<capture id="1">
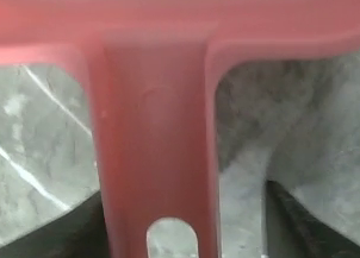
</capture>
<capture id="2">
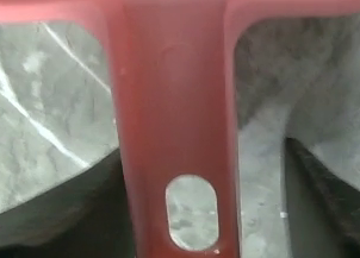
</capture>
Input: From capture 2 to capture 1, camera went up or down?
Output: up
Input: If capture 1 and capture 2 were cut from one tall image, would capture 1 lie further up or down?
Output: up
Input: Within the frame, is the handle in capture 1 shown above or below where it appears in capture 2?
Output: below
